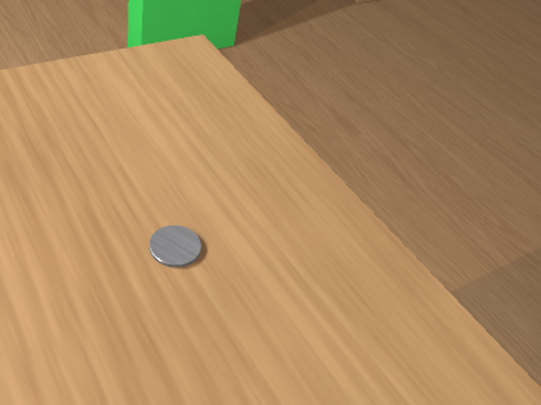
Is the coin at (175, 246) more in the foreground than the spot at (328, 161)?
yep
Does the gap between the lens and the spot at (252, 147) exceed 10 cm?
yep
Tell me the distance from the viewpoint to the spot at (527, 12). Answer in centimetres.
201.1 cm
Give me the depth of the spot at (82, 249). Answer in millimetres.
220 mm
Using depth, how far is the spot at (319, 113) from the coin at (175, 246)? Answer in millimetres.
1196 mm
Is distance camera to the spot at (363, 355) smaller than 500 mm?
yep
